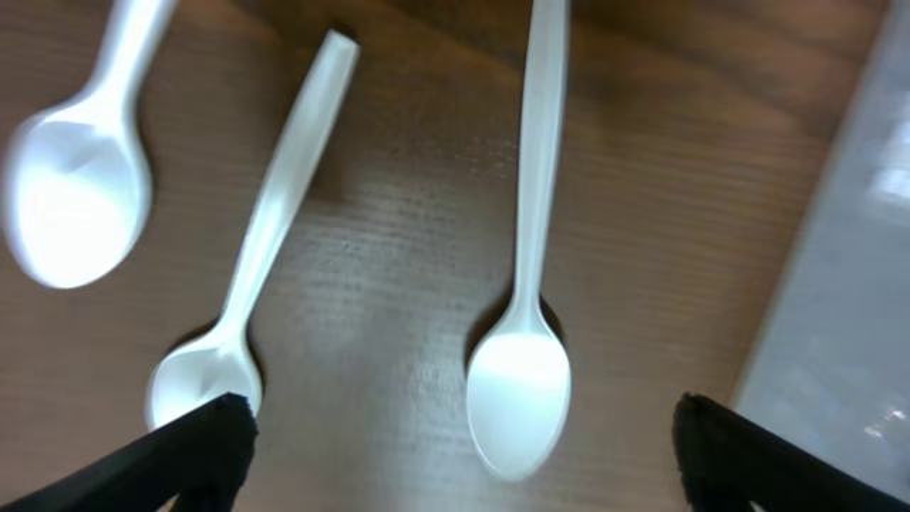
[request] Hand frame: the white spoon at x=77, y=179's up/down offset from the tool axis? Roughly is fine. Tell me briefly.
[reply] 33 millimetres up in the wrist view.
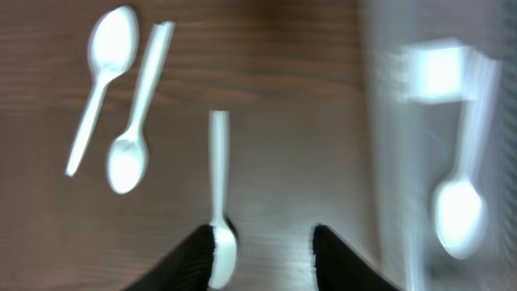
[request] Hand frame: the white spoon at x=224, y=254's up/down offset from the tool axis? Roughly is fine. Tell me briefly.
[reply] 140 millimetres down in the wrist view.
